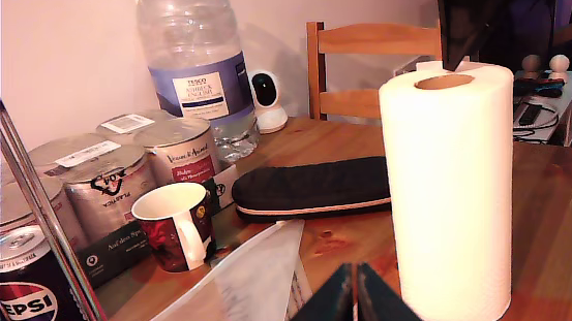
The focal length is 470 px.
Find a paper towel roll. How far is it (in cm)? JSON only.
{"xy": [447, 123], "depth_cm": 33.0}
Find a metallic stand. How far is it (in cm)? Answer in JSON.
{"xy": [33, 188], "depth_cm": 27.5}
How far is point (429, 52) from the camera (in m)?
0.873
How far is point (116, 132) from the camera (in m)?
0.659
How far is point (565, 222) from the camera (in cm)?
53.9
